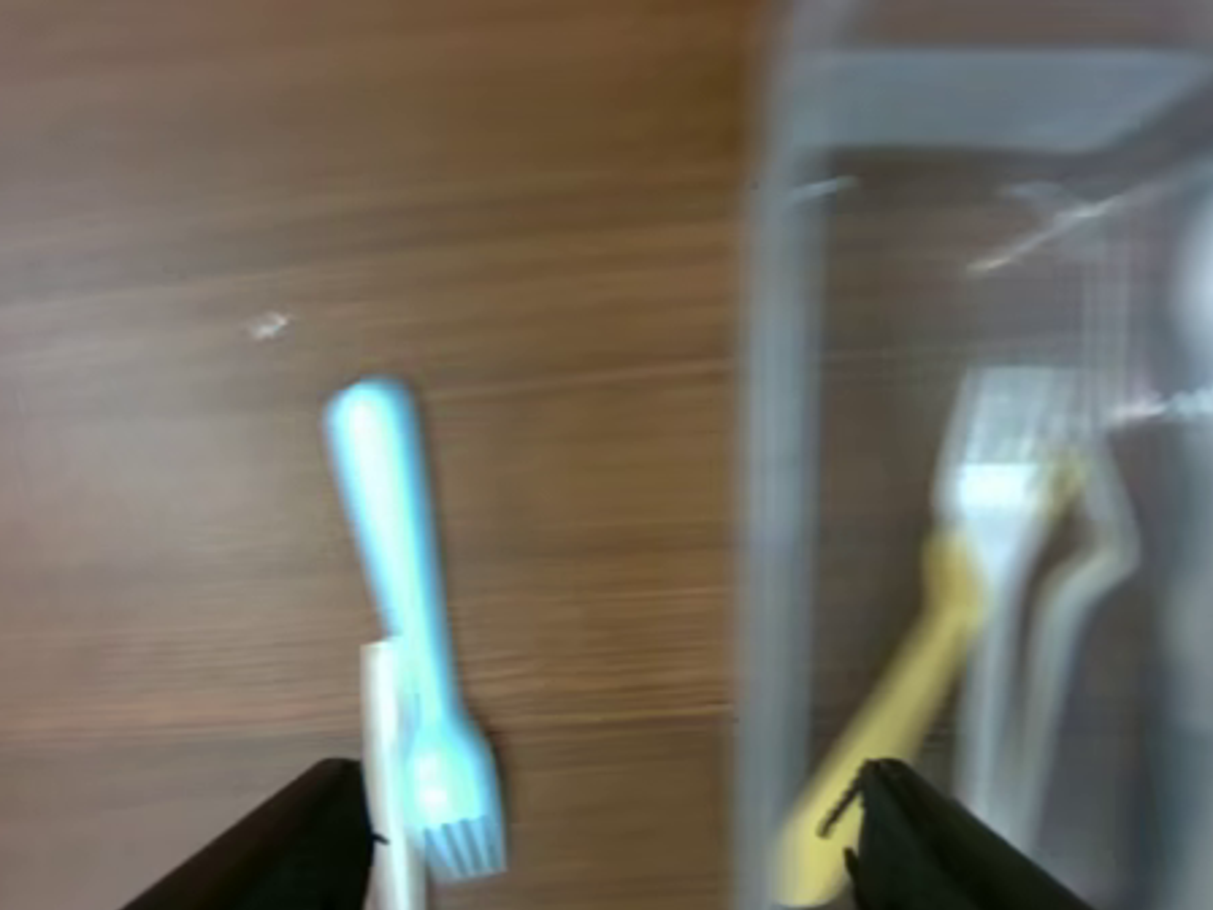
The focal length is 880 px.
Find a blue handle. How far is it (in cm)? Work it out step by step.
Position in the image: (369, 410)
Edges: (360, 380), (438, 715)
Apparent span = sqrt((438 - 360)**2 + (715 - 380)**2) = 344 px
Actual span ~ 10.4 cm
Depth = focal length * actual span / apparent span = 880 * 10.4 / 344 = 26.6 cm
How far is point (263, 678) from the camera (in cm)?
27.3
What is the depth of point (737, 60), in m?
0.269
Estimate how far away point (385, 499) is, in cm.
26.6
